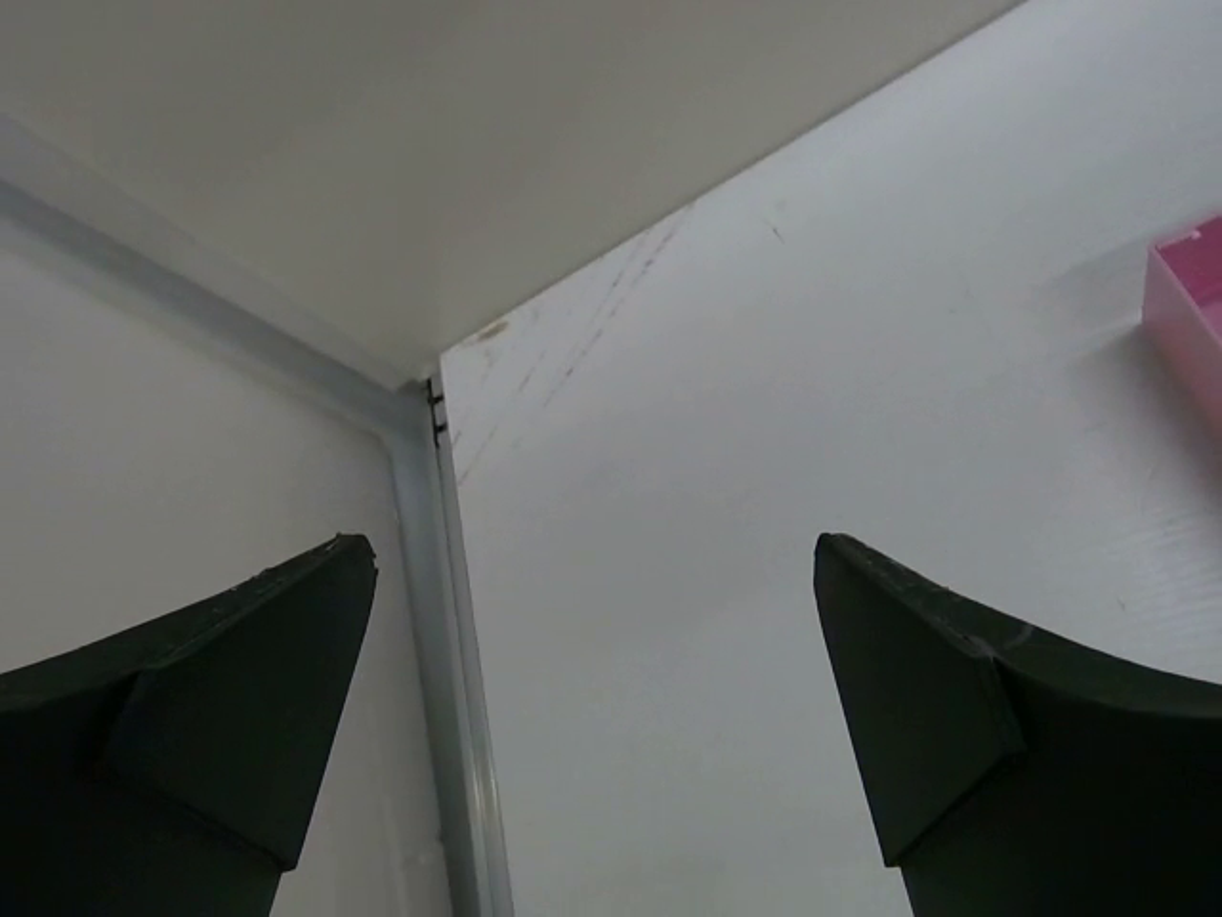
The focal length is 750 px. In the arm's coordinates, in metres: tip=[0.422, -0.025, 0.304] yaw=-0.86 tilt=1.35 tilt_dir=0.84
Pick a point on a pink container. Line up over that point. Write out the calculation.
Pink container: at (1180, 316)
Where the gripper would land: (891, 701)
Gap right in the picture ≈ 0.154 m
Gap up in the picture ≈ 0.144 m
Picture right, in the arm's axes = (cos(yaw), sin(yaw)) = (cos(-0.86), sin(-0.86)) = (0.652, -0.758)
Picture up, in the arm's axes = (-sin(yaw), cos(yaw)) = (0.758, 0.652)
Move = gap right × picture right + gap up × picture up = 0.154 × (0.652, -0.758) + 0.144 × (0.758, 0.652) = (0.210, -0.023) m
New position = tip + move = (0.422, -0.025) + (0.210, -0.023) = (0.632, -0.048) m
Length of the move = √(0.210² + (-0.023)²) = 0.211 m
Lined up to begin with (within 0.02 m)? 0.211 ≥ 0.02, so no
